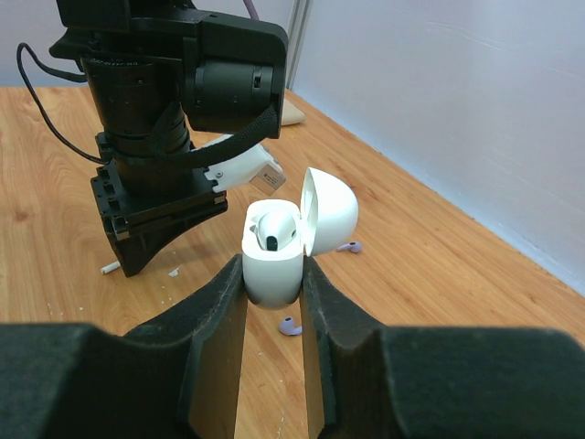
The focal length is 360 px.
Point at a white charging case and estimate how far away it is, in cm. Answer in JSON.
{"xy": [325, 219], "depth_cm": 11.3}
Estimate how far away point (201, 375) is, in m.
0.066
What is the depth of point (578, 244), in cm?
51.2
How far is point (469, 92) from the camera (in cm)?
58.3
